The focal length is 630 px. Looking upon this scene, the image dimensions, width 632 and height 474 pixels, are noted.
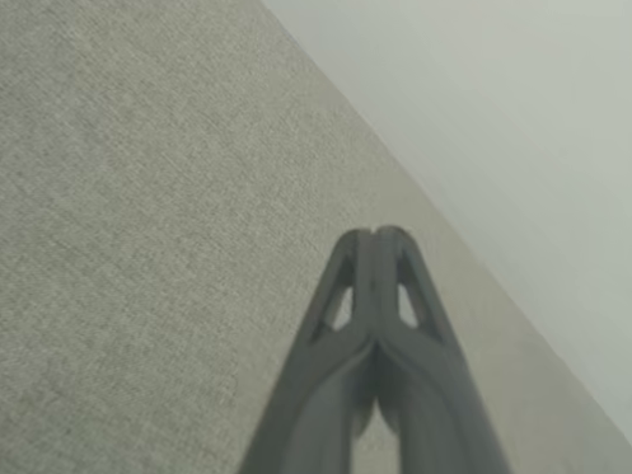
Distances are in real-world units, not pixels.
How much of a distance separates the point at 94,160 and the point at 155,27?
92mm

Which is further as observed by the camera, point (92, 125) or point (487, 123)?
point (487, 123)

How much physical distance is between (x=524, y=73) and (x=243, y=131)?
0.402 metres

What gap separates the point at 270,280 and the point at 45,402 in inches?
4.14

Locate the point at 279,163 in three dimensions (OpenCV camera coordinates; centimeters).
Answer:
(-1.7, -3.7, 31.1)

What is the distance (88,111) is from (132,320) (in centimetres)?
7.9

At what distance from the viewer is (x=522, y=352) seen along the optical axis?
45.0cm

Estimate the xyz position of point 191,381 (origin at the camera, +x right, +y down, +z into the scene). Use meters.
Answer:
(-0.040, 0.048, 0.216)

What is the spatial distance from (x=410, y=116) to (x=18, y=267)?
512 millimetres

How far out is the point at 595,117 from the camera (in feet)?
1.999

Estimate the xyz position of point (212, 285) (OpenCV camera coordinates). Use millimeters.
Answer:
(-38, 18, 241)

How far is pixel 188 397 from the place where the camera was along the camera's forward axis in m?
0.213

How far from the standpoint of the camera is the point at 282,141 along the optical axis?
1.056ft

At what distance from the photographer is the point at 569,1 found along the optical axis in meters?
0.546

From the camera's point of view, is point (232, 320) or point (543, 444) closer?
point (232, 320)

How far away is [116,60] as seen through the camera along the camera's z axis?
0.833 feet

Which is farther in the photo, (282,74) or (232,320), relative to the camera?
(282,74)

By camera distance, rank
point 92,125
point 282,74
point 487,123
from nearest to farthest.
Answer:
point 92,125, point 282,74, point 487,123

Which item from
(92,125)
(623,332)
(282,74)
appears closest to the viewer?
(92,125)

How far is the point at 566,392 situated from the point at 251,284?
345mm

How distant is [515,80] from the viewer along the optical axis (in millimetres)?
602

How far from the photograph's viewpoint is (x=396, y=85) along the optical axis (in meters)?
0.628

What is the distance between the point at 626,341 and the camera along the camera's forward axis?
78.9cm
